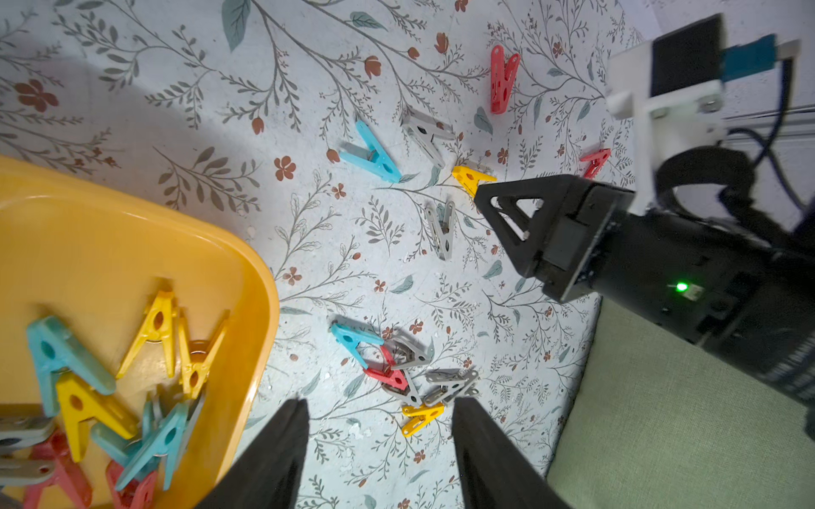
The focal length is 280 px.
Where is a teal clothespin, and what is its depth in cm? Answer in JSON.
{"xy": [162, 442], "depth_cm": 18.8}
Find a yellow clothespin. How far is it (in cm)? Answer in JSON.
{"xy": [83, 405], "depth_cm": 17.4}
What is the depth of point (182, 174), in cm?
18.7
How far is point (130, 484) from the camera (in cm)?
19.8
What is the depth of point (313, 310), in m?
0.25
